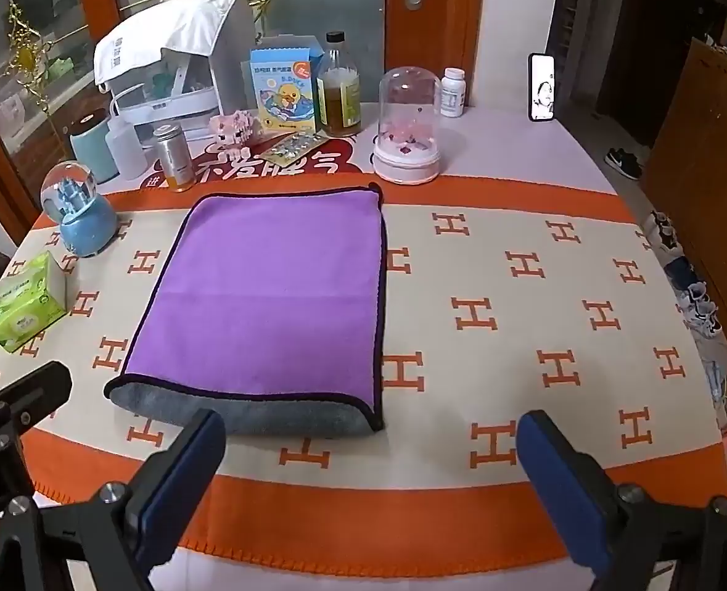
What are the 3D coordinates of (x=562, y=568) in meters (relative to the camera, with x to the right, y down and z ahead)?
(0.178, 0.245, 0.238)

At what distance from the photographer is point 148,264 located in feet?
1.553

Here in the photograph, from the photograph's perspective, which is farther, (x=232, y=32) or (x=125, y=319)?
(x=232, y=32)

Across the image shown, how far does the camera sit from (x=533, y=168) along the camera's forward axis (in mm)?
598

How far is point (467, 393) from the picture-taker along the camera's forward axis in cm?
35.4

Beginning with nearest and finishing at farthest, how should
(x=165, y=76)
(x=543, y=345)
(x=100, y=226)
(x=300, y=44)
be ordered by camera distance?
(x=543, y=345)
(x=100, y=226)
(x=300, y=44)
(x=165, y=76)

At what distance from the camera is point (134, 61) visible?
1.641ft

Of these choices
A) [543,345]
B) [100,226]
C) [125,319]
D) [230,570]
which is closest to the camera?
[230,570]

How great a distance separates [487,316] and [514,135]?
470 mm

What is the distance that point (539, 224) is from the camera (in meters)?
0.506

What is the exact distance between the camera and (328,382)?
1.190 ft

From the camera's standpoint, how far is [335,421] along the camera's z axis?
0.323m

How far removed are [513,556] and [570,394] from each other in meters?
0.179

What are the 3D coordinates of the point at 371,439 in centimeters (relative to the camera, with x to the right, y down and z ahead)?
(0.7, 13.2, 33.0)

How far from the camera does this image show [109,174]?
0.621 meters

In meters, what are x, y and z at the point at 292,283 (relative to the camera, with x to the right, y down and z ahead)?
(-0.083, -0.014, 0.440)

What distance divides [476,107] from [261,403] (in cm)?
76.3

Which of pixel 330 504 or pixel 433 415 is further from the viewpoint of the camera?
pixel 433 415

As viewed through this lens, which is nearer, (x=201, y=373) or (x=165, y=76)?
(x=201, y=373)

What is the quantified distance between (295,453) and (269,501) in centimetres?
5.2

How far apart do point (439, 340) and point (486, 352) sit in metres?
0.052

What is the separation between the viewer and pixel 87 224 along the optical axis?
0.454 metres

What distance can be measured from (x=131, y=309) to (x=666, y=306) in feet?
2.408
